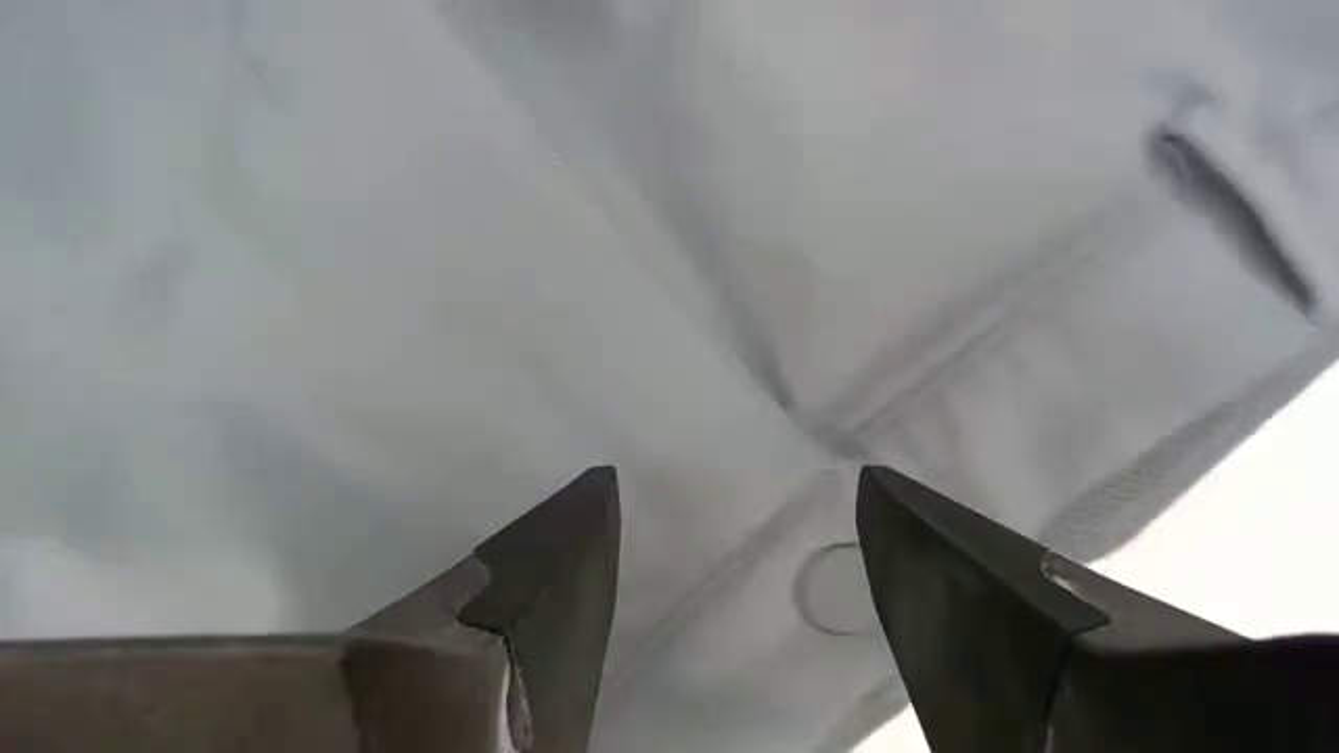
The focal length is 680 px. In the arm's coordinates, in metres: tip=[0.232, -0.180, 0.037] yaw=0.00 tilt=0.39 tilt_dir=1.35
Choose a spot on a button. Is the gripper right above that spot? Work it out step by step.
Button: at (835, 592)
Spot straight below the gripper: (702, 474)
Error right in the picture ≈ 0.032 m
Error up in the picture ≈ -0.028 m
Picture right, in the arm's axes = (cos(yaw), sin(yaw)) = (cos(0.00), sin(0.00)) = (1.000, 0.000)
Picture up, in the arm's axes = (-sin(yaw), cos(yaw)) = (0.000, 1.000)
Move = error right × picture right + error up × picture up = 0.032 × (1.000, 0.000) + (-0.028) × (0.000, 1.000) = (0.032, -0.028) m
New position = tip + move = (0.232, -0.180) + (0.032, -0.028) = (0.264, -0.208) m
Length of the move = √(0.032² + (-0.028)²) = 0.043 m
Lined up (within 0.02 m)? 0.043 ≥ 0.02, so no
